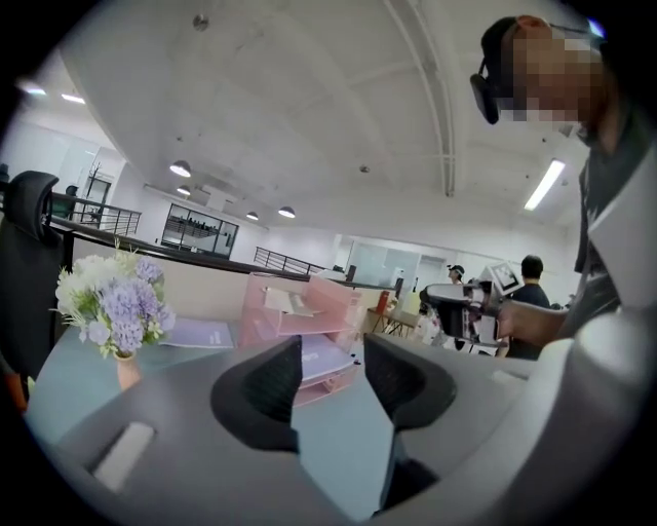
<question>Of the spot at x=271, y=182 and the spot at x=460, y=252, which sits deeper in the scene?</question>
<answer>spot at x=271, y=182</answer>
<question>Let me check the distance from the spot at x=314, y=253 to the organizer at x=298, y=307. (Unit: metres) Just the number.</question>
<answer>4.95</answer>
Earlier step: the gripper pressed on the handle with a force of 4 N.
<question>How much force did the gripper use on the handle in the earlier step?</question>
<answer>4 N</answer>
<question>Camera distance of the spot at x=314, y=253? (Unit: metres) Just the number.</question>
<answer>5.35</answer>
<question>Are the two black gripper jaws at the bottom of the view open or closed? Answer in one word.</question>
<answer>Open</answer>
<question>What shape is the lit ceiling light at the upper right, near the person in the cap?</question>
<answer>It is a long, thin rectangle.</answer>
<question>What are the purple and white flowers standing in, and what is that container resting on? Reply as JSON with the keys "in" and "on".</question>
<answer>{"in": "vase", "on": "table"}</answer>
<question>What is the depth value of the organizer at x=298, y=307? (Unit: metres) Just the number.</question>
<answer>0.43</answer>
